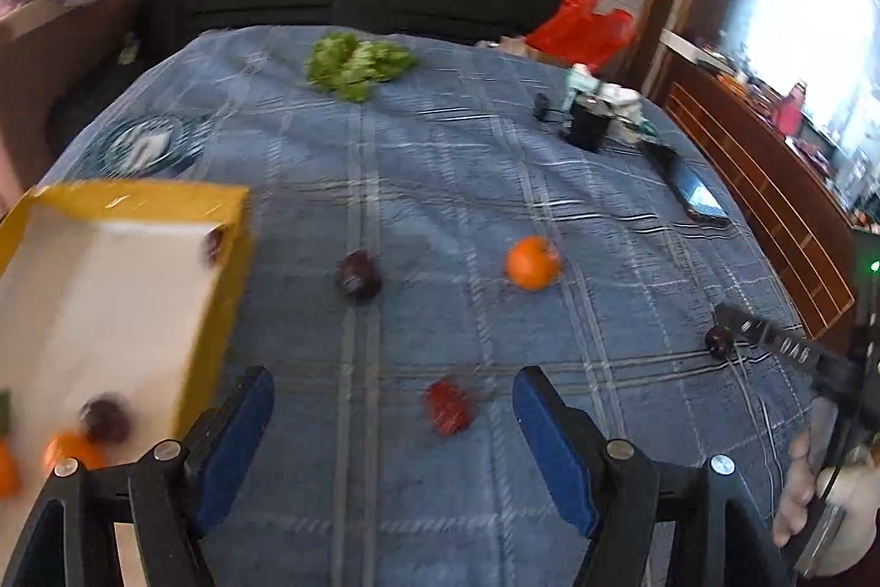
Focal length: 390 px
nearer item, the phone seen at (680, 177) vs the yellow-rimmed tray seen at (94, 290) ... yellow-rimmed tray
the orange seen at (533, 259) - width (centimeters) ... 3.6
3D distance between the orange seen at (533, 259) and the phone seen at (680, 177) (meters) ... 0.316
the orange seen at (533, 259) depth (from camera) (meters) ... 0.245
